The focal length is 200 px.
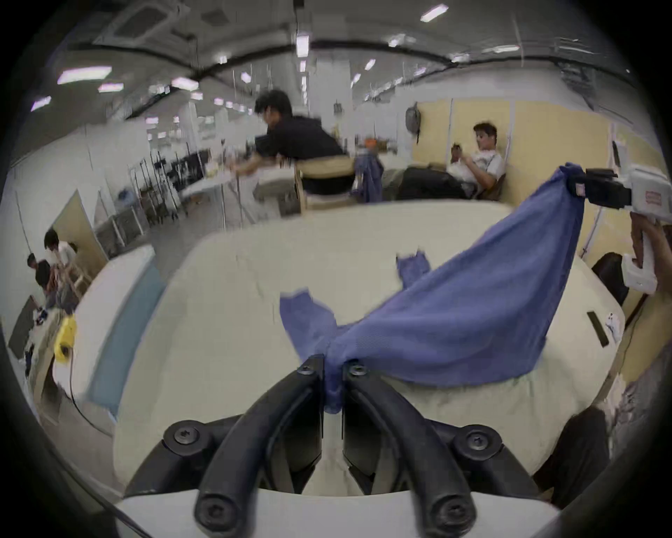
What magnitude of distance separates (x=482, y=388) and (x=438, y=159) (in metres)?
2.78

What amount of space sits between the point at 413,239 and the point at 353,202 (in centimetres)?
69.7

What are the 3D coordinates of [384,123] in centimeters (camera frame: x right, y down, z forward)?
(155.9, -475.4, 520.6)

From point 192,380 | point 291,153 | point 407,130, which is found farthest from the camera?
point 407,130

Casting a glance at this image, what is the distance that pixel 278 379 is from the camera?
14.21 inches

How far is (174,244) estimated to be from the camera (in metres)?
2.17

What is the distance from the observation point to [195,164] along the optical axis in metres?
4.39

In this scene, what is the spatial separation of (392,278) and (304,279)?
263mm

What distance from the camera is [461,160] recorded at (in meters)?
1.30

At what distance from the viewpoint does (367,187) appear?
46.01 inches

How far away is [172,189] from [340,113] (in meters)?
5.10

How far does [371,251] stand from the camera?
67.7 centimetres

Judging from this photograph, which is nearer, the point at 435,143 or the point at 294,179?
the point at 294,179

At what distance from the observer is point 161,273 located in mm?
1660

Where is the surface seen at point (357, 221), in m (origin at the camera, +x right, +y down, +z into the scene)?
(0.092, -0.213, 0.861)

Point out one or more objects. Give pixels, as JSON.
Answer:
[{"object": "cloth", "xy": [332, 376]}]

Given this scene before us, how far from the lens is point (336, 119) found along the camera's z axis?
492.2cm

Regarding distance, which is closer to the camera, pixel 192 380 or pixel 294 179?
pixel 192 380
